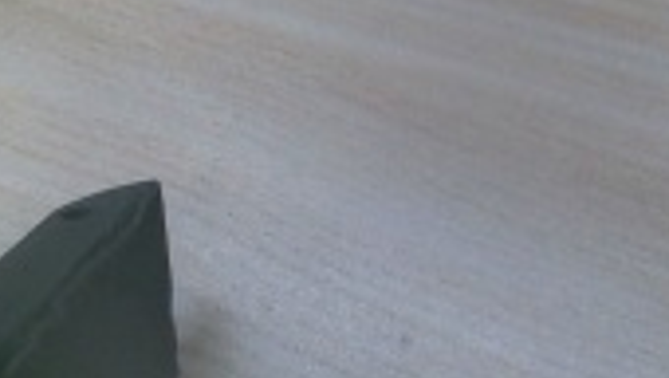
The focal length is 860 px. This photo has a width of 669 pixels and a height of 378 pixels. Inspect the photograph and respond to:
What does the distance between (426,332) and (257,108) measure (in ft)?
0.15

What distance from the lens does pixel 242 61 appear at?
0.14m

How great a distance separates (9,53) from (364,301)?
0.07 m

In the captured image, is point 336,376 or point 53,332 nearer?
point 53,332

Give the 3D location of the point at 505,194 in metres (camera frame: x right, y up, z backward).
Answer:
(0.025, -0.001, -0.124)

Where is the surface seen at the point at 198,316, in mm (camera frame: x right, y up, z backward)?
(-18, -18, -122)

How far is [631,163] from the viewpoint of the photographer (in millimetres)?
124

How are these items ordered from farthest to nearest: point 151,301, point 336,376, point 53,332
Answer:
point 336,376 → point 151,301 → point 53,332

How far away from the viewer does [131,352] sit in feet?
0.29

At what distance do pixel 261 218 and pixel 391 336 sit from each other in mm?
26

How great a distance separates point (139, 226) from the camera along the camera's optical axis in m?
0.09

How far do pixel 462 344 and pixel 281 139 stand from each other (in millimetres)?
42

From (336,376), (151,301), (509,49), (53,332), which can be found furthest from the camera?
(509,49)

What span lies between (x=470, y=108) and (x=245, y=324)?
47 millimetres

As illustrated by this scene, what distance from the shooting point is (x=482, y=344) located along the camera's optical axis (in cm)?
11.4

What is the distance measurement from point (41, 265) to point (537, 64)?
85 mm

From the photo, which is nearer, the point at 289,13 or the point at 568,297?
the point at 568,297

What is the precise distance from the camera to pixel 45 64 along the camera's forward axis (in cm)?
14.4

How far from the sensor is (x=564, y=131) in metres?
0.13

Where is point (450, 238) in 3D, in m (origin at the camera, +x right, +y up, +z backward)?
(0.017, -0.007, -0.122)

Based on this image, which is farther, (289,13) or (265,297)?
(289,13)

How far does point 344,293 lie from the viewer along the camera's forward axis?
0.394 ft

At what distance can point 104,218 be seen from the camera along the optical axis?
87mm
